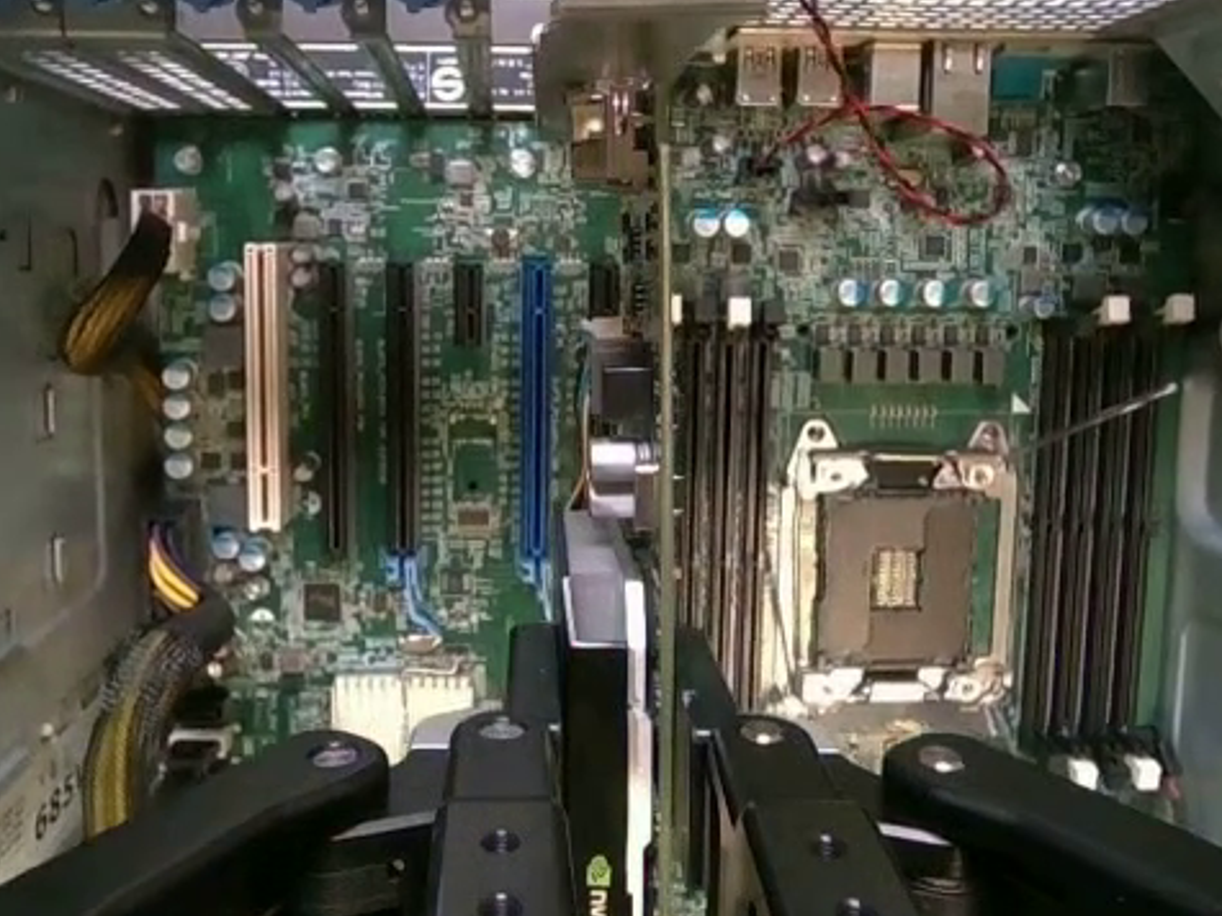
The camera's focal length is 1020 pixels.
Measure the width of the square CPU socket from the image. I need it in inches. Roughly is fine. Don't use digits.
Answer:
two inches
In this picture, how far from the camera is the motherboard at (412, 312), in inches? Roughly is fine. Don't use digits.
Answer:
twelve inches
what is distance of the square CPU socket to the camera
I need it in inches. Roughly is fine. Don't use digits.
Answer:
thirteen inches
